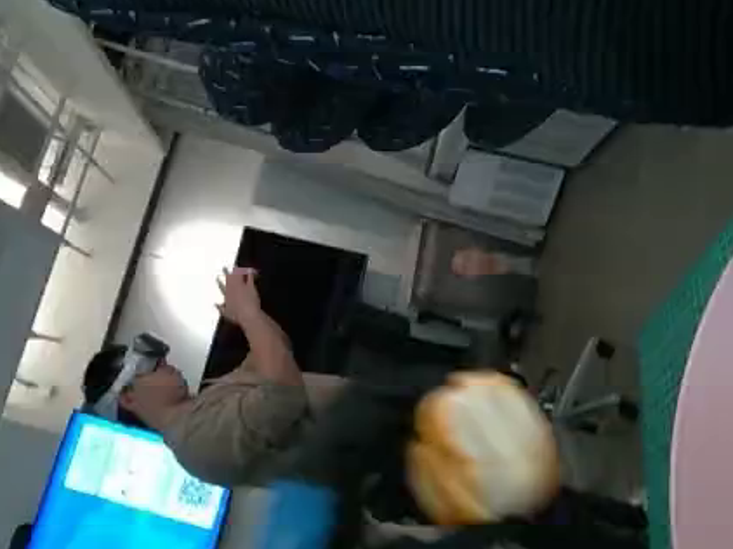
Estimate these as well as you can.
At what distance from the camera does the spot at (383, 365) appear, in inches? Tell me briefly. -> The spot at (383, 365) appears at a camera distance of 121.3 in.
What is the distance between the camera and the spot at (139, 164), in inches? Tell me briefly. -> The distance from the camera to the spot at (139, 164) is 170.0 in.
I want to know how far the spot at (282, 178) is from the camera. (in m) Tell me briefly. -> Measured from the camera, the spot at (282, 178) is 4.407 m away.
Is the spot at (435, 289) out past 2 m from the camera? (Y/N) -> Y
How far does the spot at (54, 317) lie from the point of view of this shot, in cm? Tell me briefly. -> Relative to the camera, the spot at (54, 317) sits at a depth of 403.8 cm.
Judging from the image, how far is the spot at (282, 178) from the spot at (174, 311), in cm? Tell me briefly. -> The real-world distance between the spot at (282, 178) and the spot at (174, 311) is approximately 107.0 cm.
